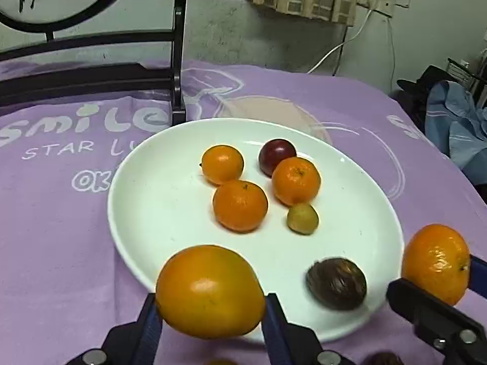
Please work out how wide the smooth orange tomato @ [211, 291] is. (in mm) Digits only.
39
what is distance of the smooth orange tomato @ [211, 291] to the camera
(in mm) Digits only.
100
